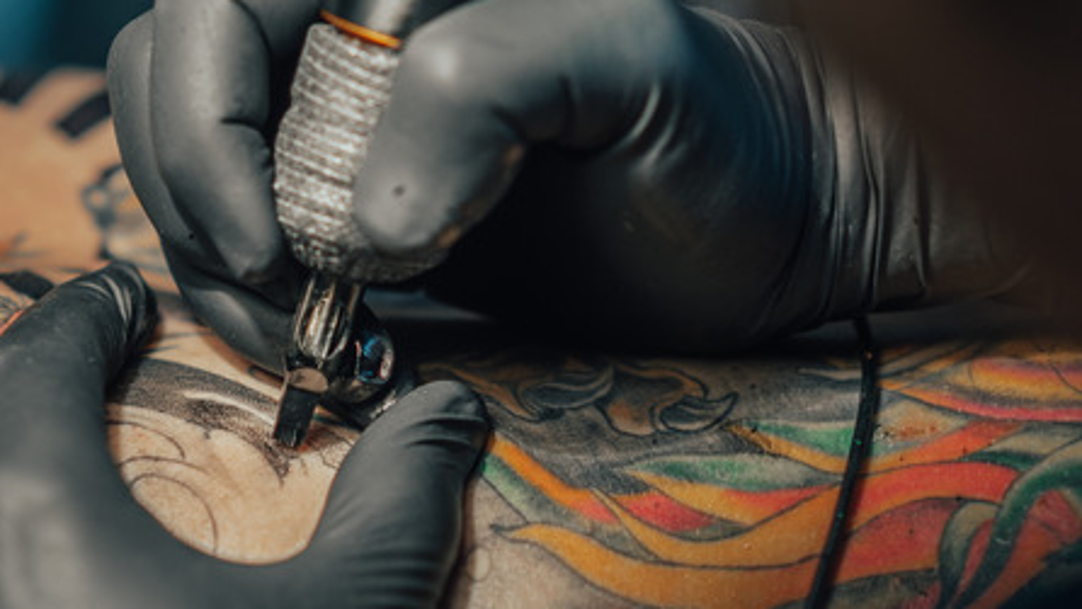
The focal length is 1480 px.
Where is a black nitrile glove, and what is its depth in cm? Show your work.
Pixel: (539, 158)
Edges: (110, 86), (1012, 253)
Size in the image = sqrt((1012 - 110)^2 + (253 - 86)^2) = 917 px
Physical size ≈ 16.5 cm
Depth = focal length * physical size / size in the image = 1480 * 16.5 / 917 = 26.6 cm
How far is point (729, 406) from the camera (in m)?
0.283
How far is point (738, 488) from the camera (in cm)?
27.0
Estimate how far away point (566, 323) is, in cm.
29.9
